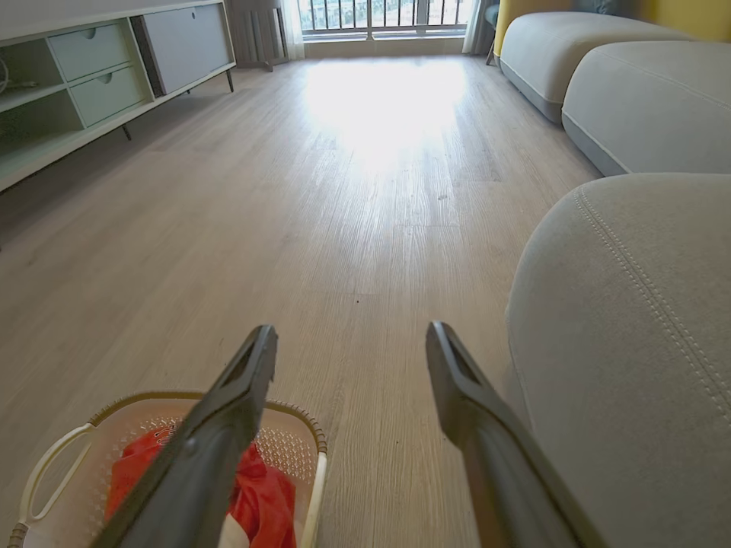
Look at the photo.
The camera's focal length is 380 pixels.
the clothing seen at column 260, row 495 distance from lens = 43.5 centimeters.
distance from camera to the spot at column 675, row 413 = 25.2 centimeters.
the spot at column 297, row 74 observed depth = 278.5 centimeters.
